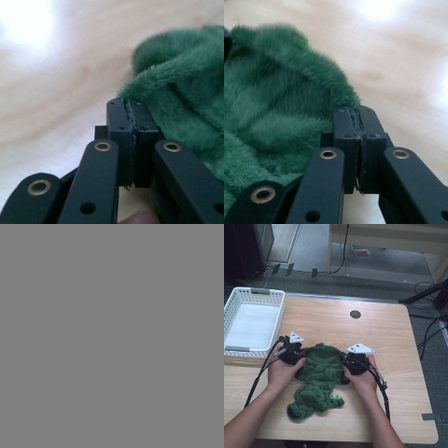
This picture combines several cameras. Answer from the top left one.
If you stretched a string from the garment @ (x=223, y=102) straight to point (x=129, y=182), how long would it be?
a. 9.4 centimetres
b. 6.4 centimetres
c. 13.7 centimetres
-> a. 9.4 centimetres
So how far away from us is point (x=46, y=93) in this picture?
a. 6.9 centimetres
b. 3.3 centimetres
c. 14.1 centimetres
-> c. 14.1 centimetres
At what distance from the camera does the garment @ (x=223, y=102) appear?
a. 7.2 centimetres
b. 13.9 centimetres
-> b. 13.9 centimetres
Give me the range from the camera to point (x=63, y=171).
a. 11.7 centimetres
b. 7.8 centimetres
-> a. 11.7 centimetres
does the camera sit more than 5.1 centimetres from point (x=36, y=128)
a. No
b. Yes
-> b. Yes
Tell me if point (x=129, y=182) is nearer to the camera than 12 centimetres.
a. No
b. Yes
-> b. Yes
